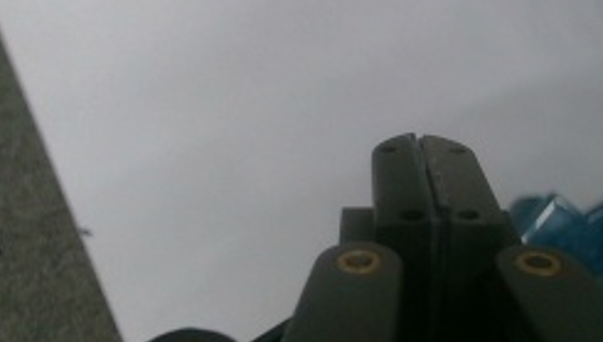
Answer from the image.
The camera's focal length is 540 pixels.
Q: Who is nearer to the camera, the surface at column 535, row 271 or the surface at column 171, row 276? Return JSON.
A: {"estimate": "surface at column 535, row 271"}
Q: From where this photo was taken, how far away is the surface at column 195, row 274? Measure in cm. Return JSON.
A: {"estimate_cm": 17.1}
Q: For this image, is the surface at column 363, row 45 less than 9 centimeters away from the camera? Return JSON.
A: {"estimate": false}
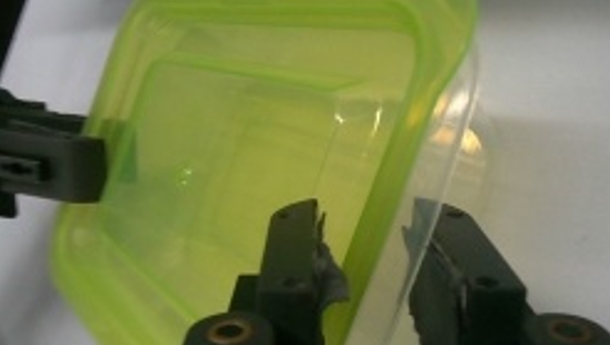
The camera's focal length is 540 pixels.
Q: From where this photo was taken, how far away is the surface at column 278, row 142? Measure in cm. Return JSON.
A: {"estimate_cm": 17.0}
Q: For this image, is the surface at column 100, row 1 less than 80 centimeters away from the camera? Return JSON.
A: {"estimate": true}
